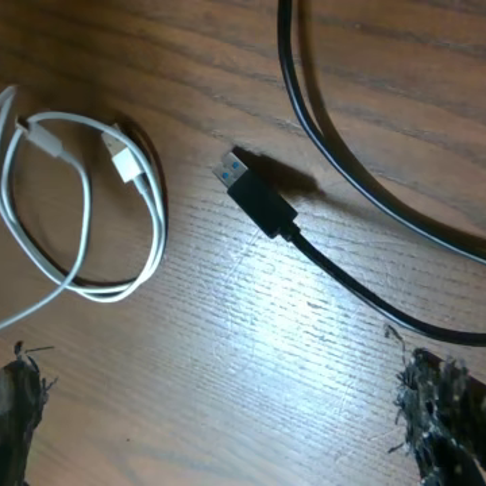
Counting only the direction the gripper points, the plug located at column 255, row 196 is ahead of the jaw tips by 9.6 centimeters.
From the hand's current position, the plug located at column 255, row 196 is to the right.
